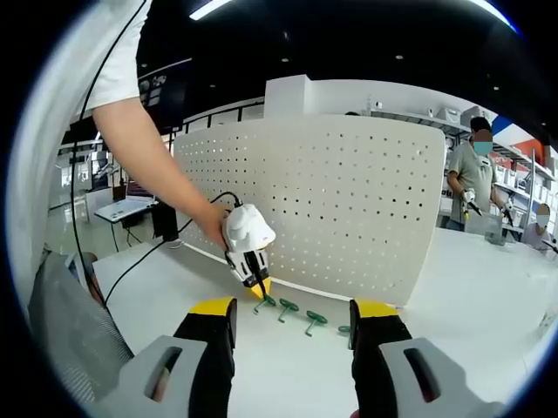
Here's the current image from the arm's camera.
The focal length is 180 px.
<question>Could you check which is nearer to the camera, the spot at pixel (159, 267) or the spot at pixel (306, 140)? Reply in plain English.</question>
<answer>Of the spot at pixel (159, 267) and the spot at pixel (306, 140), the lower depth value goes to the spot at pixel (306, 140).</answer>
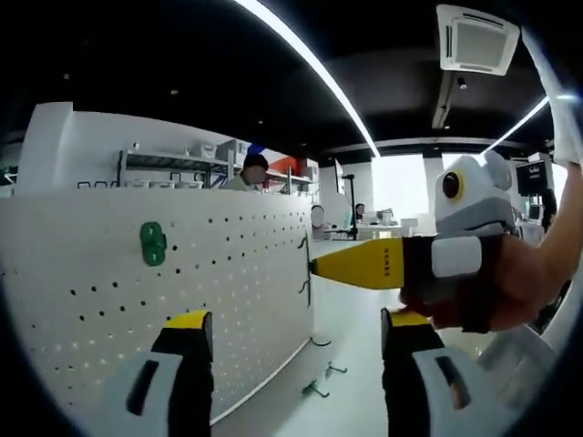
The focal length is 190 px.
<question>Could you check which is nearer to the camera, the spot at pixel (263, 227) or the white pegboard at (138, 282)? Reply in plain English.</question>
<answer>Of the spot at pixel (263, 227) and the white pegboard at (138, 282), the lower depth value goes to the white pegboard at (138, 282).</answer>
